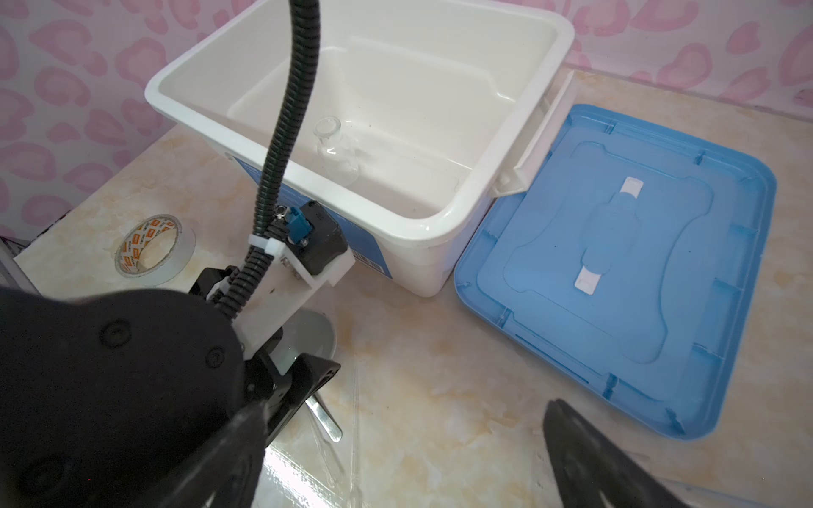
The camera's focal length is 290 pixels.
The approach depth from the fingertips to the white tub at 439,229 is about 9 centimeters.
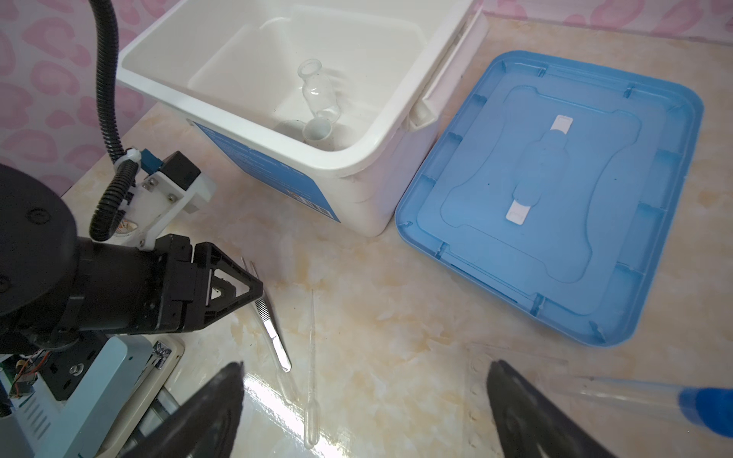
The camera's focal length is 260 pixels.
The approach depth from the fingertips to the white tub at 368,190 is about 15 centimeters.
